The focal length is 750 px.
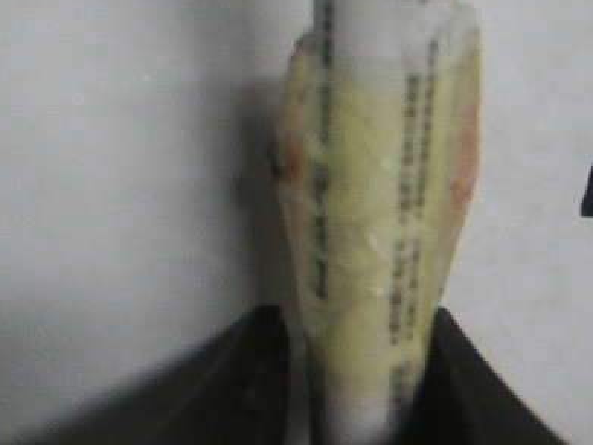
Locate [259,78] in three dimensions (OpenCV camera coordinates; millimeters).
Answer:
(-6, -22, 114)

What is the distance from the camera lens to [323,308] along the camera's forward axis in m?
0.096

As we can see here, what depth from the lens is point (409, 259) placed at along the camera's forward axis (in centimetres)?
9.1

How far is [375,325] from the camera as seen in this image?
0.312 feet

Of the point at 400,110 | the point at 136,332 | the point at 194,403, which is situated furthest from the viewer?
the point at 136,332

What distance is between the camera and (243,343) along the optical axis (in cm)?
11.8

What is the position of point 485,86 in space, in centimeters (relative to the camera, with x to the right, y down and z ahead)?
(3.2, -2.3, 12.5)

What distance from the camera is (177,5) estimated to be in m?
0.108

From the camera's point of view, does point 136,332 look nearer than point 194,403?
No

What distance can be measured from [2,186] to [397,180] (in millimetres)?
60

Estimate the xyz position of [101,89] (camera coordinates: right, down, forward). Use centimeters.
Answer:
(-2.8, -1.9, 11.0)

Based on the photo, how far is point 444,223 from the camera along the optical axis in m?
0.094

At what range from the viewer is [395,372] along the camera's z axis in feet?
0.328

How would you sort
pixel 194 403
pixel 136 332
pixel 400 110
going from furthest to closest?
pixel 136 332 → pixel 194 403 → pixel 400 110

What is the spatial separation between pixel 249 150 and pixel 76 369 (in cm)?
4.4

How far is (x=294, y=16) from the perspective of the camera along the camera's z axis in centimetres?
11.2

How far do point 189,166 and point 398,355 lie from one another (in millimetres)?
43

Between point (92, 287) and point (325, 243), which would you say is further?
point (92, 287)

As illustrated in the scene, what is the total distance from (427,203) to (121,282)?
5.5 centimetres

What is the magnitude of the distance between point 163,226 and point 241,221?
12 mm

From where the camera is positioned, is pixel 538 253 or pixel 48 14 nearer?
pixel 48 14

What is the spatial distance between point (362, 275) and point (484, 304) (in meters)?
0.056

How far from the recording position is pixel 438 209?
0.090 metres
